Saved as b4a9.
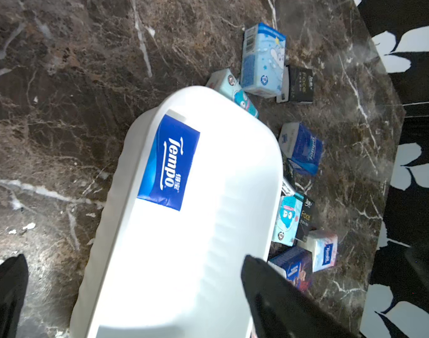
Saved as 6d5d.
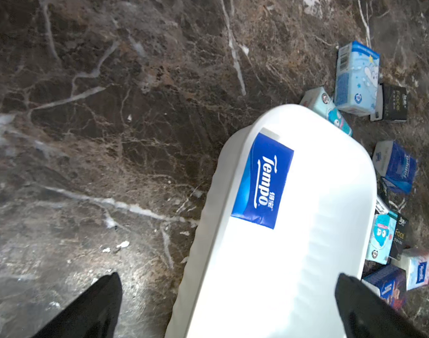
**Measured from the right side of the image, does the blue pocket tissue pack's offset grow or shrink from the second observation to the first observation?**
grow

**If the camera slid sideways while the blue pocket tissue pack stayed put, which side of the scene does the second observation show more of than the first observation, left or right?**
left

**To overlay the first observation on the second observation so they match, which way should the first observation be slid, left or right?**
right

